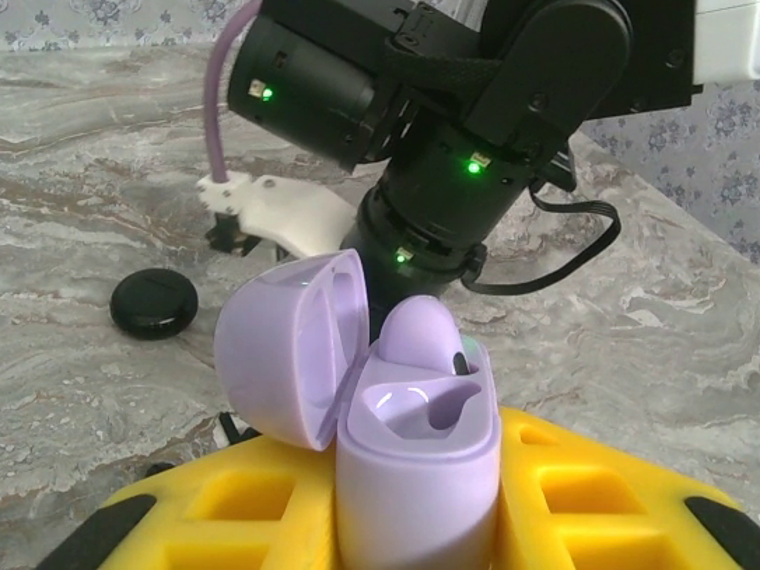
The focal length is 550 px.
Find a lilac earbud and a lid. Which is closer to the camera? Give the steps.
Lilac earbud: at (420, 332), depth ≈ 8.4 cm
Lid: at (293, 331), depth ≈ 6.1 cm
Depths: 6.1 < 8.4
Answer: lid
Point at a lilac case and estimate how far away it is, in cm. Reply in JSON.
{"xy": [417, 426], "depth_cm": 7.5}
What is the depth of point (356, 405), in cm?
7.0
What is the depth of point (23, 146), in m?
0.410
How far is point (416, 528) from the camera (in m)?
0.060
